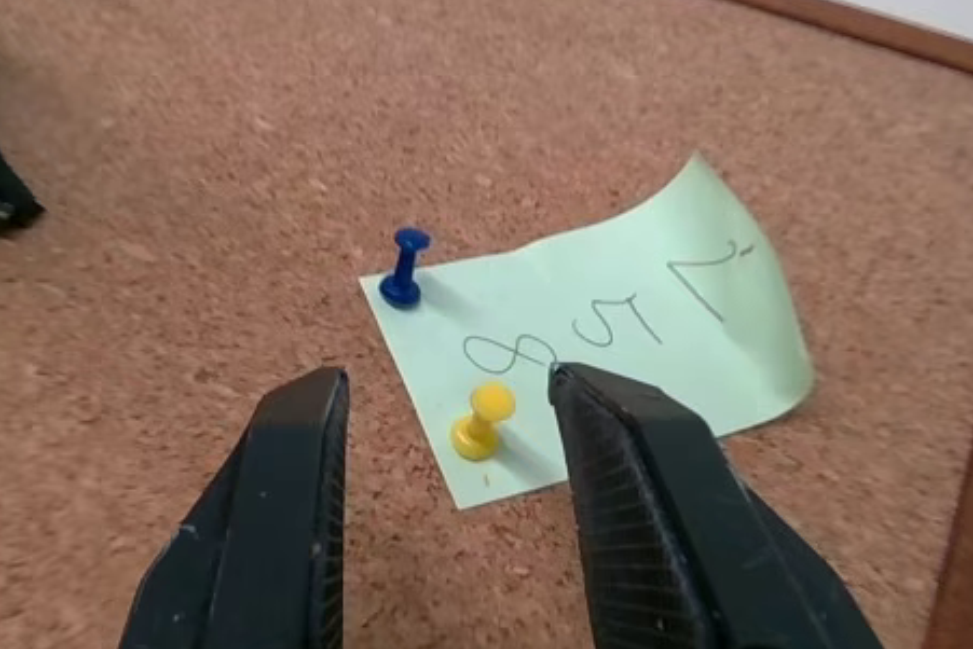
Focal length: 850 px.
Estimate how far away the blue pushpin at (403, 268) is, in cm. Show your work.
Real size ≈ 1.5 cm
Opposite edges: (397, 306), (411, 228)
Size in pixels = √((411 - 397)² + (306 - 228)²) = 79 px
Distance = focal length · real size / size in pixels = 850 · 1.5 / 79 = 16.1 cm
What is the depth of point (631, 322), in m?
0.154
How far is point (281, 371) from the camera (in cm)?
14.3
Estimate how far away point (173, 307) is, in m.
0.152
